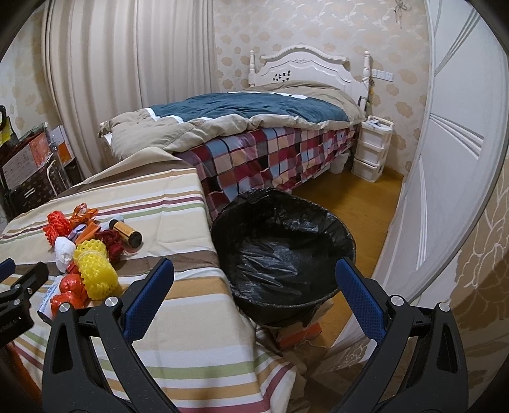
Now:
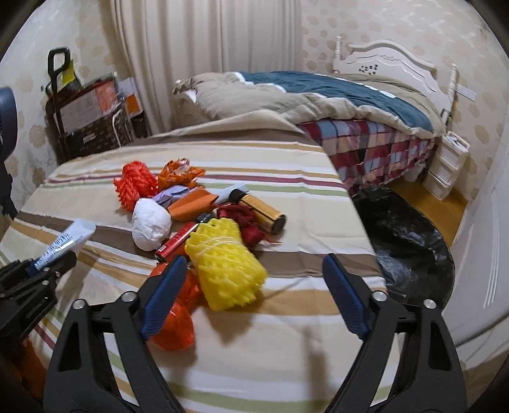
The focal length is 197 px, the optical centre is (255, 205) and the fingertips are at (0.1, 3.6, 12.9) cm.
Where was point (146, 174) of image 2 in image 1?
[62, 220]
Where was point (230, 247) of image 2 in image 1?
[91, 255]
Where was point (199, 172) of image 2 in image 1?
[93, 211]
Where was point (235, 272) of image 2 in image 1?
[90, 268]
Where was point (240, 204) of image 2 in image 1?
[113, 229]
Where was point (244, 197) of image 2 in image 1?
[115, 224]
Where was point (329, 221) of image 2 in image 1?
[175, 228]
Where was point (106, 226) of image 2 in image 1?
[43, 262]
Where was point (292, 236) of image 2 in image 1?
[146, 246]
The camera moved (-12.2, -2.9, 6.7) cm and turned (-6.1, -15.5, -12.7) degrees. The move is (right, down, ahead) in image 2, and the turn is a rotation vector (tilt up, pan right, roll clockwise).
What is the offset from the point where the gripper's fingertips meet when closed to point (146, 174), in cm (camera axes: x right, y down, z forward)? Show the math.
Match in image 1: (62, 220)
Lens distortion: too large to triangulate
Depth by eye ≈ 23.0 cm
Right of the camera ≈ -14.4 cm
Down from the camera ≈ -4.0 cm
From the fingertips = (right, down, depth) - fingertips = (-14.4, -4.0, 23.0) - (0.1, 3.6, 12.9) = (-14.5, -7.6, 10.1) cm
Between the fingers? no
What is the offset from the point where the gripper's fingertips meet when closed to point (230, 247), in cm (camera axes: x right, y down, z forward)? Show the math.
Match in image 1: (91, 255)
Lens distortion: too large to triangulate
Depth by eye ≈ 13.7 cm
Right of the camera = (x - centre x) · depth / focal length = (230 - 255) · 13.7 / 197 = -1.7 cm
Down from the camera = (y - centre y) · depth / focal length = (247 - 205) · 13.7 / 197 = 2.9 cm
From the fingertips = (right, down, depth) - fingertips = (-1.7, 2.9, 13.7) - (0.1, 3.6, 12.9) = (-1.8, -0.7, 0.8) cm
Between the fingers? maybe
